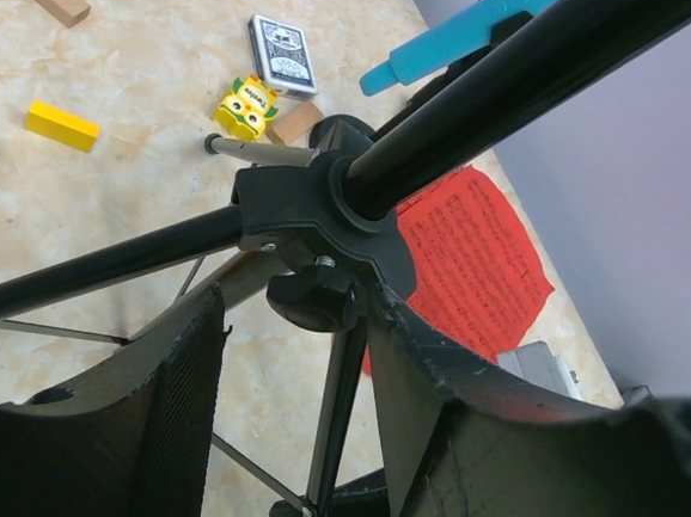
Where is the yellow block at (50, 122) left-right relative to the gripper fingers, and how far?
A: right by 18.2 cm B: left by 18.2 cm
B

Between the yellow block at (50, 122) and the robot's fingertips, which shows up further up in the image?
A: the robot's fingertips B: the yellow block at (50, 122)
B

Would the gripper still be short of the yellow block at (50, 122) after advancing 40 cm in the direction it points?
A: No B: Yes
A

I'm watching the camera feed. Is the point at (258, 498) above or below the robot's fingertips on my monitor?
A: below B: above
A

